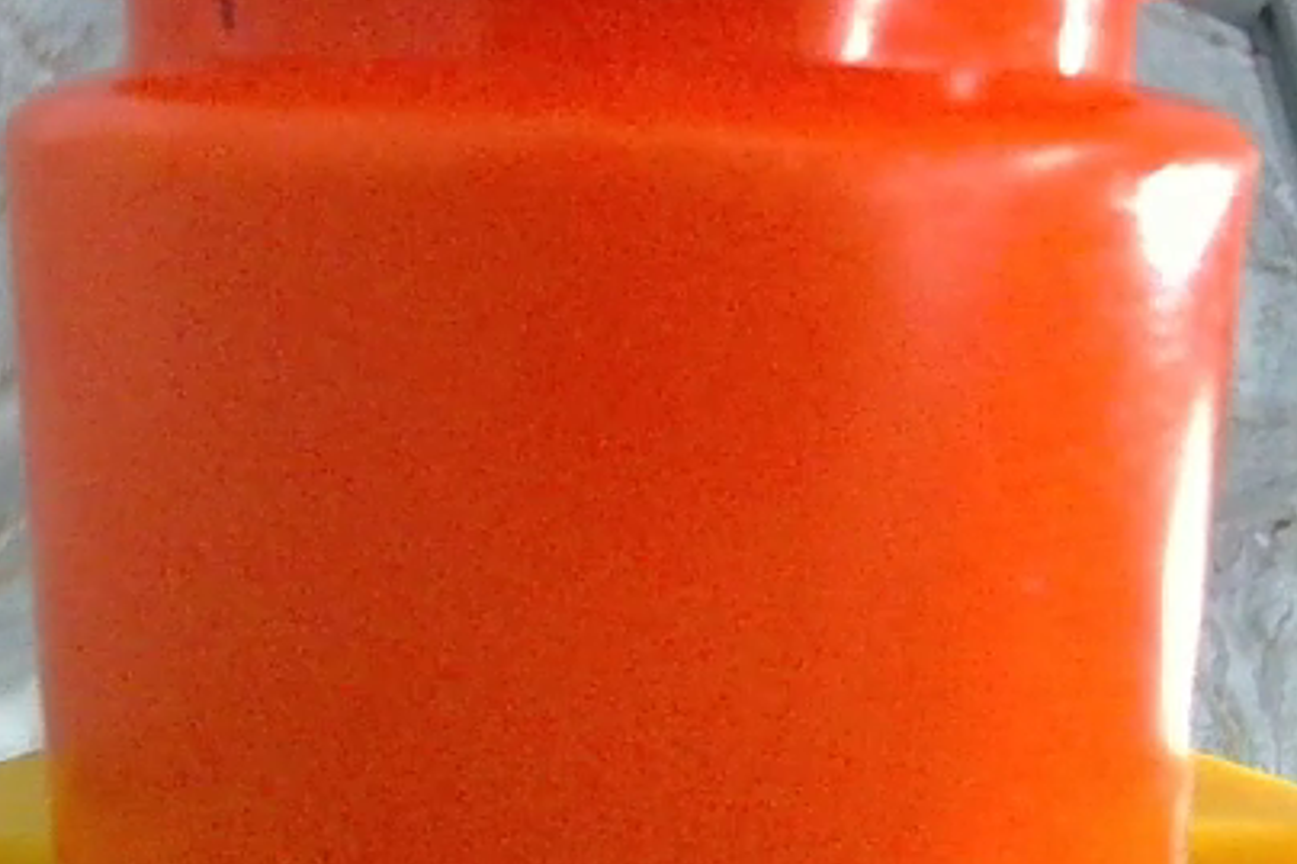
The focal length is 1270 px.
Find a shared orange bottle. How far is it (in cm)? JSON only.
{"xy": [624, 274], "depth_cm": 4.6}
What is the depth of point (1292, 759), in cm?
34.4
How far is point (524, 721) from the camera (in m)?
0.05
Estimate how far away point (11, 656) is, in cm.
25.3
